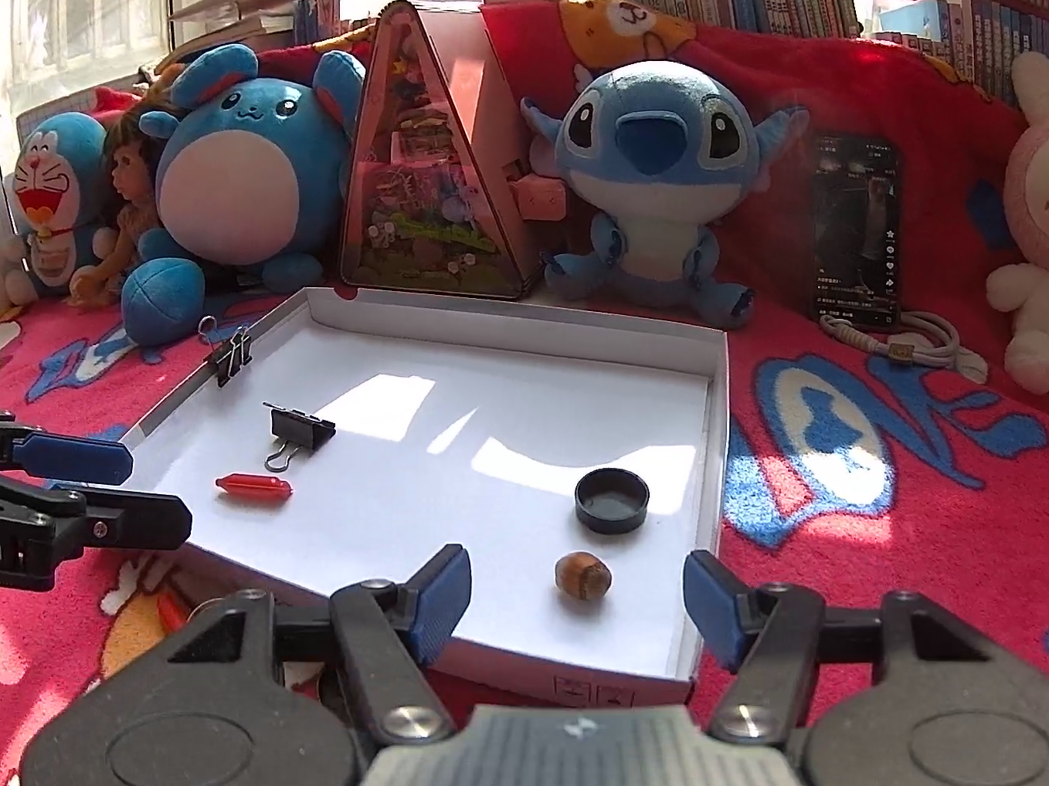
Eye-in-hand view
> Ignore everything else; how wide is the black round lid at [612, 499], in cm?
Roughly 3.3 centimeters.
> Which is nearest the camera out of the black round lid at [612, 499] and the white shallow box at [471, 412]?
The black round lid.
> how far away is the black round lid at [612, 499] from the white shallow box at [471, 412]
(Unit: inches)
Roughly 4.1 inches.
